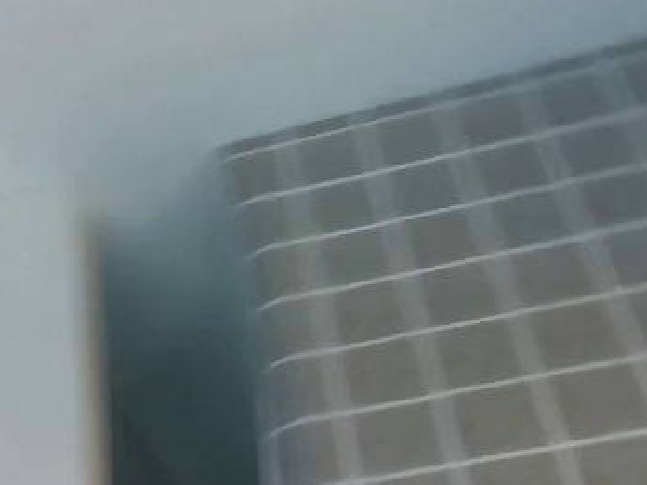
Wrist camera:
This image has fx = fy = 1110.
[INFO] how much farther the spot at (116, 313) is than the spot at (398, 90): 4.4 inches.
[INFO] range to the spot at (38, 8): 23.8 inches.
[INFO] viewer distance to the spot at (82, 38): 24.6 inches.
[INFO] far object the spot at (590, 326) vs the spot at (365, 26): The spot at (365, 26).
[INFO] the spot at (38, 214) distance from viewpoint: 27.7 inches.
